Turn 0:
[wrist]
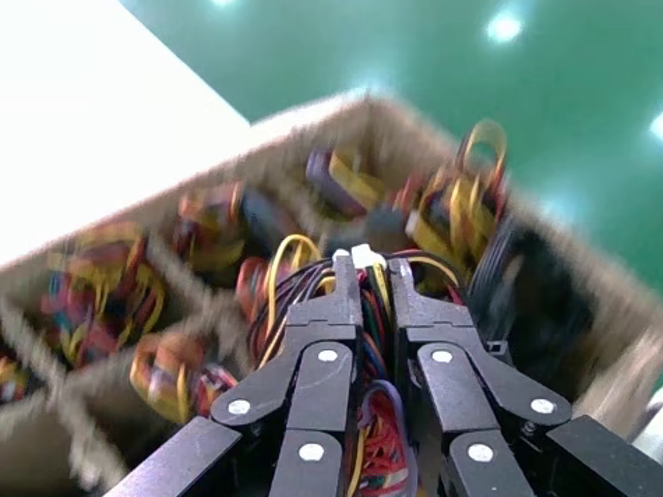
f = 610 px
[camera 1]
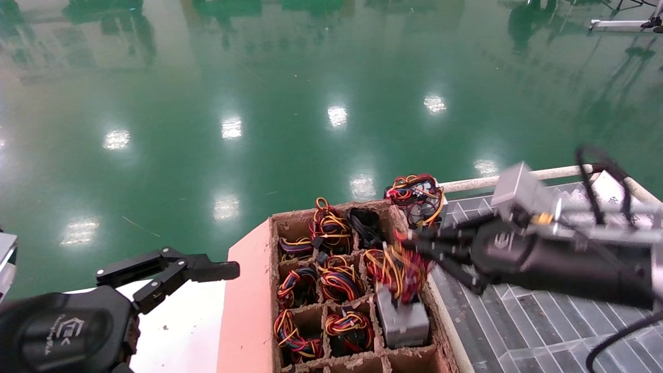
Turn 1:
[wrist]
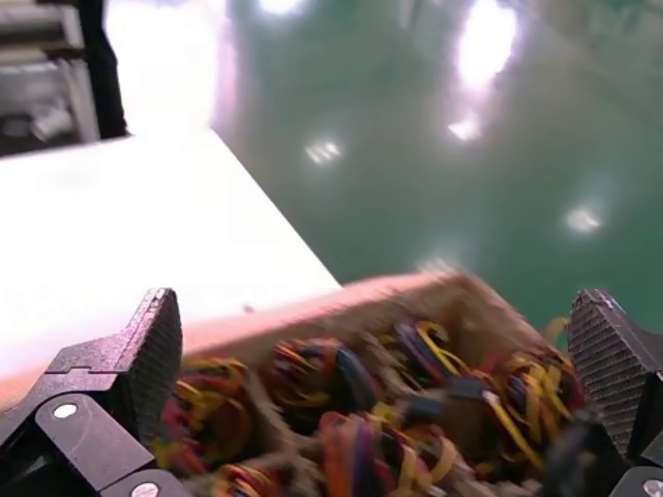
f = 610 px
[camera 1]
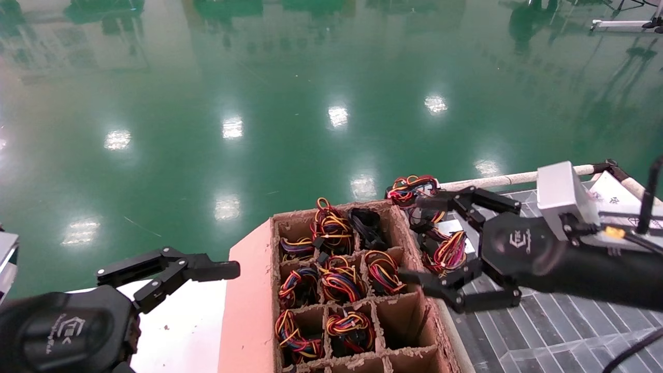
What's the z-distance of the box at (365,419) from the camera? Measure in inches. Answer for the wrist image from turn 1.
13.3 in or so.
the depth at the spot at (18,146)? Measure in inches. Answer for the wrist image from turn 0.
About 29.2 in.
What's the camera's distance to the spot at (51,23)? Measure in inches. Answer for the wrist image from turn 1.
I'd estimate 48.5 in.
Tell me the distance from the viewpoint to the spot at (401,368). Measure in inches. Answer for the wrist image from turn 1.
Depth: 17.4 in.
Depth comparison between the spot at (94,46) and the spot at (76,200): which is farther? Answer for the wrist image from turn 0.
Looks like the spot at (94,46).
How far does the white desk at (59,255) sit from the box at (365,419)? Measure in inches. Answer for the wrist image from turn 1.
The distance is about 25.0 in.
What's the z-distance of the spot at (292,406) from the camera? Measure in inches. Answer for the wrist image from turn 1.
The spot at (292,406) sits about 16.8 in away.
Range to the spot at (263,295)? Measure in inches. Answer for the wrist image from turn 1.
Its depth is about 32.0 in.
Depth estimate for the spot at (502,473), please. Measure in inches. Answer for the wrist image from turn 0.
I'd say 3.3 in.
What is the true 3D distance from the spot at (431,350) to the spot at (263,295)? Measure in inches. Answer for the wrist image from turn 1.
Roughly 16.3 in.
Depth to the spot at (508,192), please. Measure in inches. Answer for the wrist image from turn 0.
Estimated at 15.5 in.
